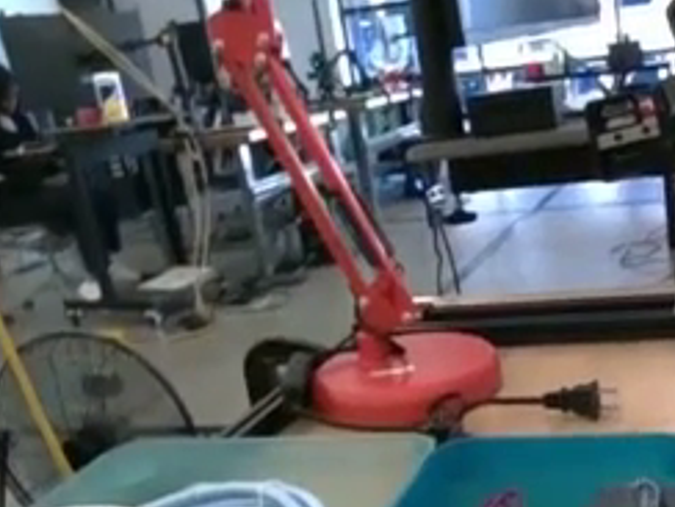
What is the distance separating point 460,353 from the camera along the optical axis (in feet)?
2.26

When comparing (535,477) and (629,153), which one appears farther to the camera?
(629,153)

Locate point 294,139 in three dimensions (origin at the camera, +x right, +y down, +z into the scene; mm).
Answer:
(-28, -84, 719)

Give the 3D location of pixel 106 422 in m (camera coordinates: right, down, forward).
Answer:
(-0.528, 0.404, 2.263)

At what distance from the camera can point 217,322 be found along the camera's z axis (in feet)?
14.05

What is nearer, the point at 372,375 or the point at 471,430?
the point at 471,430

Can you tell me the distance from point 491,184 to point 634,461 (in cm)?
75.6

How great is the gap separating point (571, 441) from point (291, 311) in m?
3.81

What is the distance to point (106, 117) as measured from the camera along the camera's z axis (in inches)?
181.09

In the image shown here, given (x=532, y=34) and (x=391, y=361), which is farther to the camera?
(x=532, y=34)

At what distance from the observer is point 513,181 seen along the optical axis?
1.11m

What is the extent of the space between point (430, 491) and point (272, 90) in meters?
0.39

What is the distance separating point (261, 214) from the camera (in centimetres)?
495.8

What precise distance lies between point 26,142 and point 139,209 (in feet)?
1.90

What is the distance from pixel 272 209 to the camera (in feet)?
16.63

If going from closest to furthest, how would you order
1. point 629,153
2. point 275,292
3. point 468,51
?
point 629,153, point 468,51, point 275,292

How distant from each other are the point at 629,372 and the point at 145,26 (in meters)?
4.77

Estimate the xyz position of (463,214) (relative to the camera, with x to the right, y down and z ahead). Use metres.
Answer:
(0.172, -0.053, 1.234)

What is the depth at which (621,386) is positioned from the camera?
24.70 inches

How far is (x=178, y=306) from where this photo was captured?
4.56 metres

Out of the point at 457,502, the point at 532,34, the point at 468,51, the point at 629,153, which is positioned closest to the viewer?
the point at 457,502

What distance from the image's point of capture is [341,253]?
69.5 centimetres

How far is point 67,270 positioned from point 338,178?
4362 mm
